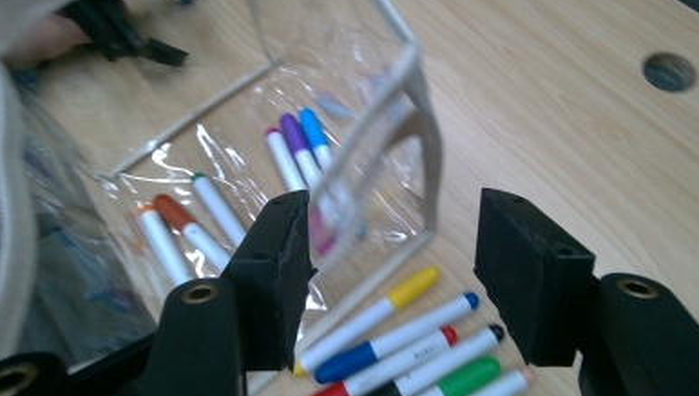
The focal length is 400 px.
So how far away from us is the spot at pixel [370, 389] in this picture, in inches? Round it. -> 11 in or so.
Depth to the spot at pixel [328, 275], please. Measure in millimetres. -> The depth is 326 mm.
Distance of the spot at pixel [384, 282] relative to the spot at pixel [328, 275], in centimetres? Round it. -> I'd say 5 cm.
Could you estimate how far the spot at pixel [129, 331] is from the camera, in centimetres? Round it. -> The spot at pixel [129, 331] sits about 33 cm away.
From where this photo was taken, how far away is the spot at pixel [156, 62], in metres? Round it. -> 0.43 m from the camera.
